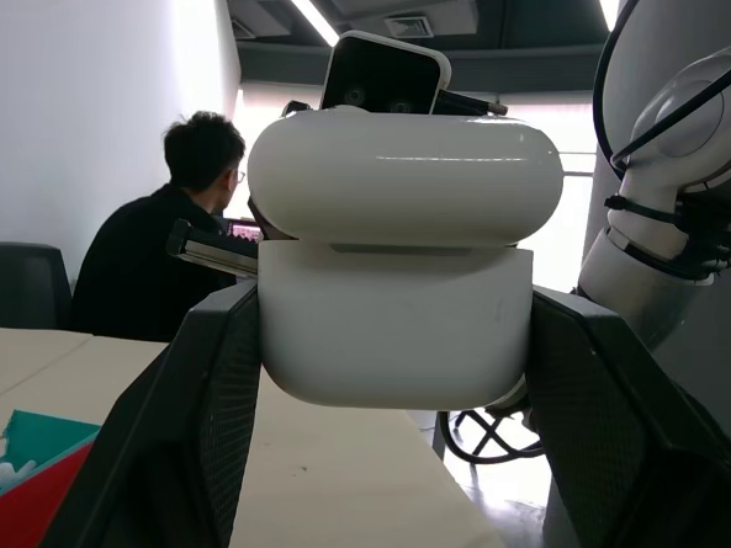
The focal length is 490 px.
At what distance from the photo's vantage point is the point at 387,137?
75 millimetres

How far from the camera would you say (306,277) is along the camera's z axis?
86 mm

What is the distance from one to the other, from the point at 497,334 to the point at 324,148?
44 millimetres

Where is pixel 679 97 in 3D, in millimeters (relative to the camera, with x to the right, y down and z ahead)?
(173, -97, 267)

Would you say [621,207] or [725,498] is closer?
[725,498]

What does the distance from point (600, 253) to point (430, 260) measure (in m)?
0.270

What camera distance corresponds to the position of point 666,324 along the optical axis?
303mm

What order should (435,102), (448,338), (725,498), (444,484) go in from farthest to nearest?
(444,484)
(435,102)
(448,338)
(725,498)

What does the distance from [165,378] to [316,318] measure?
0.093ft

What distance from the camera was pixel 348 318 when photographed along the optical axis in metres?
0.086

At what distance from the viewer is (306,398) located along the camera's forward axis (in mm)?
90

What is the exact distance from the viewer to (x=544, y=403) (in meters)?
0.088

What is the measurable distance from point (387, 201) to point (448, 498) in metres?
0.391

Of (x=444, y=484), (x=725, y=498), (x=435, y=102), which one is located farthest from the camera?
(x=444, y=484)

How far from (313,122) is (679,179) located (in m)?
0.266

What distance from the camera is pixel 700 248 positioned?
273 mm

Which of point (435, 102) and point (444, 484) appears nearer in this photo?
point (435, 102)

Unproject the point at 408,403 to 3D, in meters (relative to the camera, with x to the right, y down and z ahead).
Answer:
(0.008, 0.023, 0.088)

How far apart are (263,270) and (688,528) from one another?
7.4 centimetres

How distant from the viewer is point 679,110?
0.261 meters

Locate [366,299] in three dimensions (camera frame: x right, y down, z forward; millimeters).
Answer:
(0, 5, 86)

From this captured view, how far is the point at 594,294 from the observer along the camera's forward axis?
31.8 cm

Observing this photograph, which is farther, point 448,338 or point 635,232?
point 635,232
